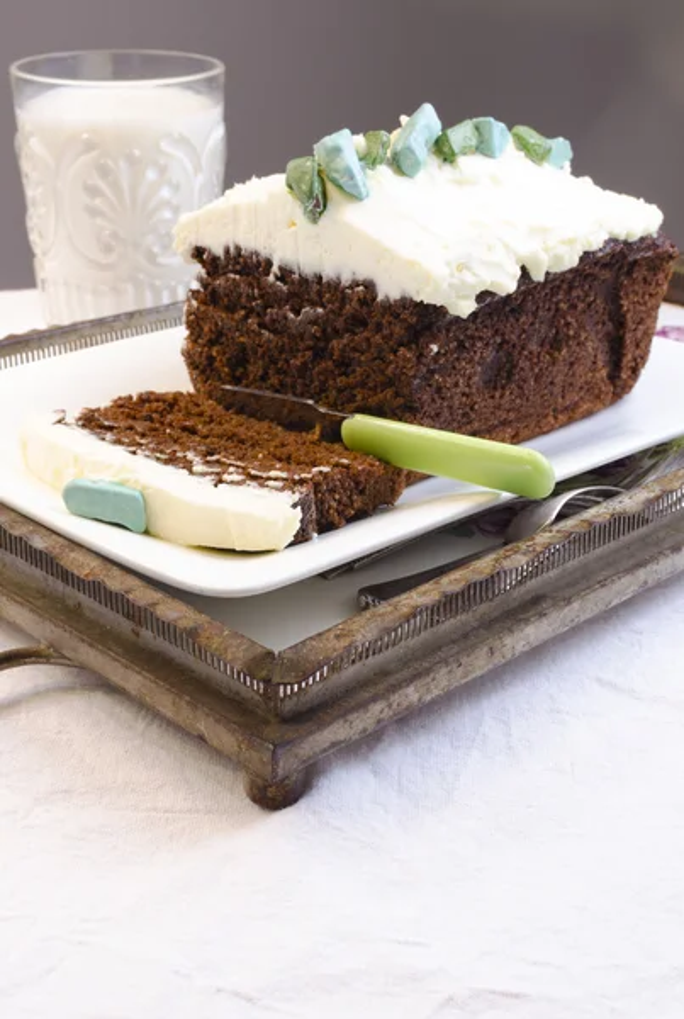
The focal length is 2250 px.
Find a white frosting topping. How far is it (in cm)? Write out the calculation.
Pixel: (430, 228)
Endpoints: (175, 235), (661, 221)
Size in pixels = √((661 - 175)² + (235 - 221)²) = 486 px
Real size ≈ 16.2 cm
Distance = focal length · real size / size in pixels = 2250 · 16.2 / 486 = 75.0 cm
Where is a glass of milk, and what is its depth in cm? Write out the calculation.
Pixel: (116, 172)
Endpoints: (89, 318), (133, 53)
Size in pixels = √((133 - 89)² + (318 - 53)²) = 269 px
Real size ≈ 11.4 cm
Distance = focal length · real size / size in pixels = 2250 · 11.4 / 269 = 95.4 cm
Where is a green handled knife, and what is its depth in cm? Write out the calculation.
Pixel: (404, 444)
Endpoints: (224, 396), (554, 481)
Size in pixels = √((554 - 224)² + (481 - 396)²) = 341 px
Real size ≈ 10.6 cm
Distance = focal length · real size / size in pixels = 2250 · 10.6 / 341 = 69.9 cm
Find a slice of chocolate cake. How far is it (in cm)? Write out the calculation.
Pixel: (209, 471)
Endpoints: (22, 440), (392, 501)
Size in pixels = √((392 - 22)² + (501 - 440)²) = 375 px
Real size ≈ 11.6 cm
Distance = focal length · real size / size in pixels = 2250 · 11.6 / 375 = 69.6 cm
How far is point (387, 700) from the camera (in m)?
0.61
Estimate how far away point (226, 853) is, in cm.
59.2
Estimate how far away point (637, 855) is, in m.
0.59
